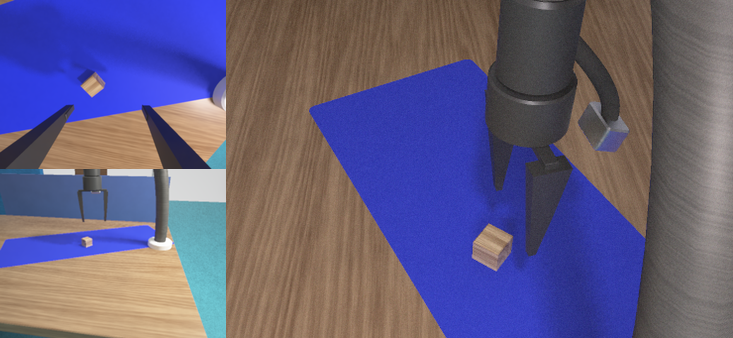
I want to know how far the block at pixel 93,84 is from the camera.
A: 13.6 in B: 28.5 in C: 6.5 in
C
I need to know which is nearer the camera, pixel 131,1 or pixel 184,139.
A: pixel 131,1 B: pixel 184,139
A
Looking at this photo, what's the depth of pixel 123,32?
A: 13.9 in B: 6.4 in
B
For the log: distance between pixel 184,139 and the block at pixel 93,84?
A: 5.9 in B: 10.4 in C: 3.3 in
B
